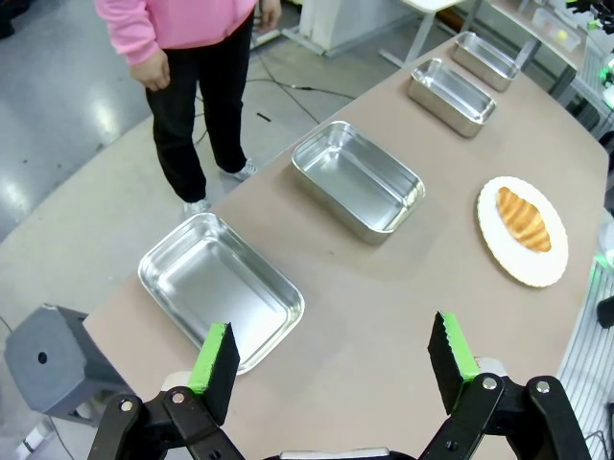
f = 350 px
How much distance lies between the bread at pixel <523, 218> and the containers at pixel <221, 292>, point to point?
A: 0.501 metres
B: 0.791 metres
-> A
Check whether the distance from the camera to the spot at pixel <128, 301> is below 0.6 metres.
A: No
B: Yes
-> B
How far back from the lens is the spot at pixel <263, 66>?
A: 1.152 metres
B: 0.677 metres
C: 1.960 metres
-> C
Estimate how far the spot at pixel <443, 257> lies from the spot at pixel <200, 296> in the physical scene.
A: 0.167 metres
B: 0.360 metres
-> B
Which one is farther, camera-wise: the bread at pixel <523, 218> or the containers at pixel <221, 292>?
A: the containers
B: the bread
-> B
